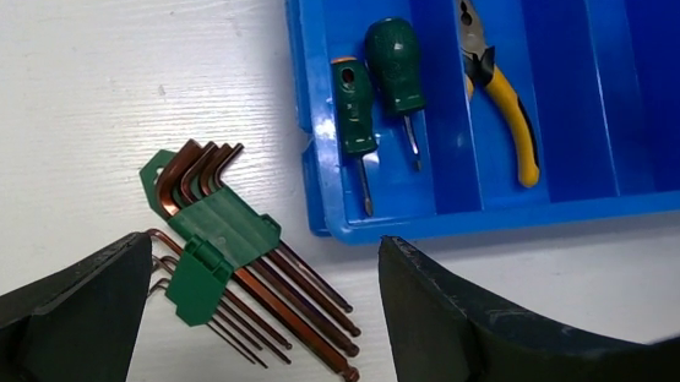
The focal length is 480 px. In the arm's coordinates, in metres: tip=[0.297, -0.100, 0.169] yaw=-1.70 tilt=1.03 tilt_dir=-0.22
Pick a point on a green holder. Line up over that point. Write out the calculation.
Green holder: at (224, 235)
Going straight down, the gripper lands at: (237, 251)
Gap right in the image ≈ -0.008 m
Gap up in the image ≈ 0.009 m
Image right, in the arm's axes = (cos(yaw), sin(yaw)) = (cos(-1.70), sin(-1.70)) = (-0.129, -0.992)
Image up, in the arm's axes = (-sin(yaw), cos(yaw)) = (0.992, -0.129)
Move = gap right × image right + gap up × image up = -0.008 × (-0.129, -0.992) + 0.009 × (0.992, -0.129) = (0.010, 0.007) m
Goal = tip + move = (0.297, -0.100) + (0.010, 0.007) = (0.307, -0.093) m
Length of the move = √(0.010² + 0.007²) = 0.012 m
Lined up already (within 0.02 m)? 0.012 < 0.02, so yes
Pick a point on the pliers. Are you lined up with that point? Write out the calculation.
Pliers: at (480, 67)
Going straight down, the gripper lands at: (237, 251)
Gap right in the image ≈ 0.156 m
Gap up in the image ≈ 0.120 m
Image right, in the arm's axes = (cos(yaw), sin(yaw)) = (cos(-1.70), sin(-1.70)) = (-0.129, -0.992)
Image up, in the arm's axes = (-sin(yaw), cos(yaw)) = (0.992, -0.129)
Move = gap right × image right + gap up × image up = 0.156 × (-0.129, -0.992) + 0.120 × (0.992, -0.129) = (0.099, -0.170) m
Goal = tip + move = (0.297, -0.100) + (0.099, -0.170) = (0.396, -0.270) m
Length of the move = √(0.099² + (-0.170)²) = 0.197 m
Lined up (within 0.02 m)? 0.197 ≥ 0.02, so no
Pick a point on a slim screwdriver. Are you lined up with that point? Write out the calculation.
Slim screwdriver: at (351, 76)
Going straight down, the gripper lands at: (237, 251)
Gap right in the image ≈ 0.064 m
Gap up in the image ≈ 0.104 m
Image right, in the arm's axes = (cos(yaw), sin(yaw)) = (cos(-1.70), sin(-1.70)) = (-0.129, -0.992)
Image up, in the arm's axes = (-sin(yaw), cos(yaw)) = (0.992, -0.129)
Move = gap right × image right + gap up × image up = 0.064 × (-0.129, -0.992) + 0.104 × (0.992, -0.129) = (0.095, -0.077) m
Goal = tip + move = (0.297, -0.100) + (0.095, -0.077) = (0.392, -0.177) m
Length of the move = √(0.095² + (-0.077)²) = 0.122 m
Lined up (within 0.02 m)? 0.122 ≥ 0.02, so no
